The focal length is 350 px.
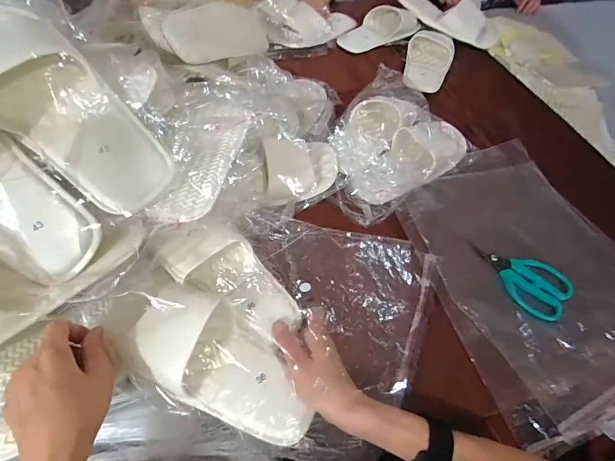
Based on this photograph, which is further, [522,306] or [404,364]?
[522,306]

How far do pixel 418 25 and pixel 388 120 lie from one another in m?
0.39

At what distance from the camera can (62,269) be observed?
341 mm

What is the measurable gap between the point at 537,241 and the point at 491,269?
118 mm

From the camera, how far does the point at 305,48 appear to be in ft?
2.63

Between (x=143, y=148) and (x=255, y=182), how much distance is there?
190 millimetres

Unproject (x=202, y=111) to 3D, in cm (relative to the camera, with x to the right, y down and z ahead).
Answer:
(-13.4, -15.2, 44.6)

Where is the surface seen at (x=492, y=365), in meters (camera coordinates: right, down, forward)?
(0.219, 0.161, 0.427)

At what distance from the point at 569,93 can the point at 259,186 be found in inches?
36.95

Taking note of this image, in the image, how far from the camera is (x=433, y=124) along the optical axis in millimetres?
629

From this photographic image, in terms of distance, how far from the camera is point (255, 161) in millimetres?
526

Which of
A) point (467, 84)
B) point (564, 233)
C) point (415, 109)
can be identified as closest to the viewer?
point (564, 233)

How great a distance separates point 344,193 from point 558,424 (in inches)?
15.14

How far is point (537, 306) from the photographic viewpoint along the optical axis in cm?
48.6

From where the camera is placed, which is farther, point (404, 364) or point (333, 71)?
point (333, 71)

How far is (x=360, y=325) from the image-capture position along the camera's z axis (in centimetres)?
43.3

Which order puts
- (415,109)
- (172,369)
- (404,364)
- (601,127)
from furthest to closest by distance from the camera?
(601,127) > (415,109) > (404,364) > (172,369)

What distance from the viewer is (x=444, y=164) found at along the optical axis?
56.5cm

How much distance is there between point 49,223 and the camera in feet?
1.10

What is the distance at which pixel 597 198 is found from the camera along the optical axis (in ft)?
2.46

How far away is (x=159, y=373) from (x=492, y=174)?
1.931 ft

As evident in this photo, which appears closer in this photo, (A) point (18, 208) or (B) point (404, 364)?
(A) point (18, 208)

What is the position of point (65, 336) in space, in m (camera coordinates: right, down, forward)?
(-0.212, 0.093, 0.299)
